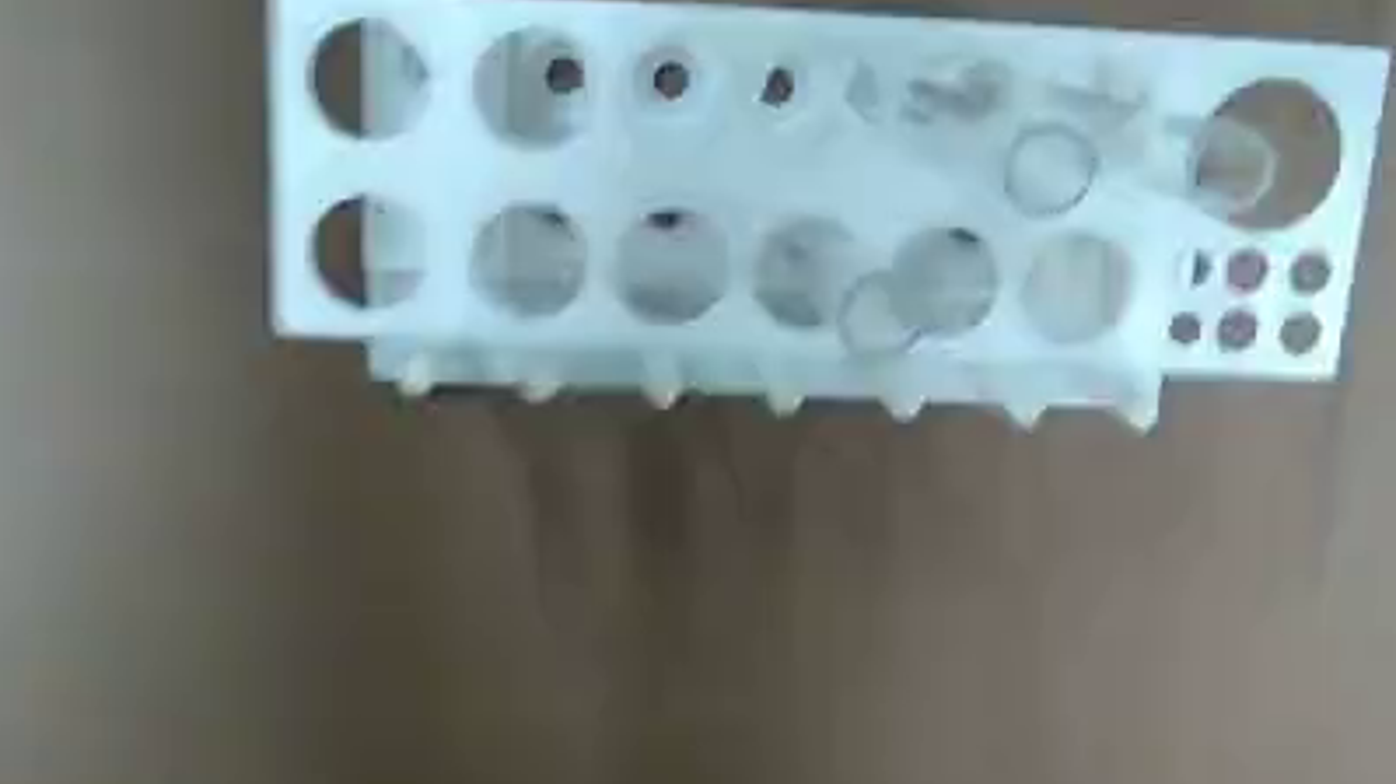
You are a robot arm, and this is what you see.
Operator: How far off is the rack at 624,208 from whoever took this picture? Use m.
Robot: 0.271 m
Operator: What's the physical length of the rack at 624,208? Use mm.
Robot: 223 mm
